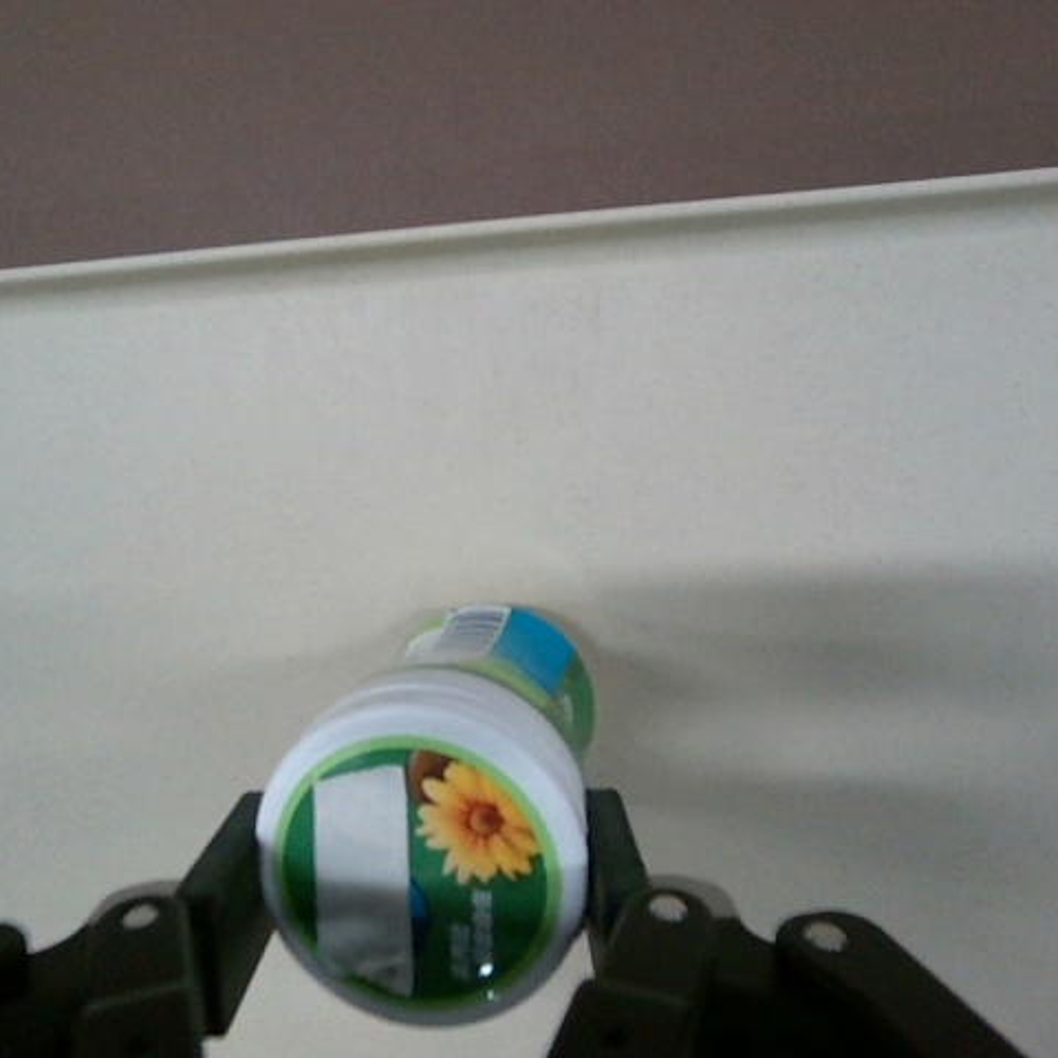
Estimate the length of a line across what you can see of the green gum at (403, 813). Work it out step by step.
Actual size ≈ 5.2 cm
Endpoints: (259, 809), (587, 820)
Size in the image = √((587 − 259)² + (820 − 809)²) = 328 px
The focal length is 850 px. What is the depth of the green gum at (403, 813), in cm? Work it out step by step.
Depth = focal length × actual size / size in the image = 850 × 5.2 / 328 = 13.5 cm
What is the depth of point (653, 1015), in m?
0.08
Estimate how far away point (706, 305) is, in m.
0.20
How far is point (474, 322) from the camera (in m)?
0.21
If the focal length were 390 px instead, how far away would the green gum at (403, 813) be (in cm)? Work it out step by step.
Depth = focal length × actual size / size in the image = 390 × 5.2 / 328 = 6.2 cm
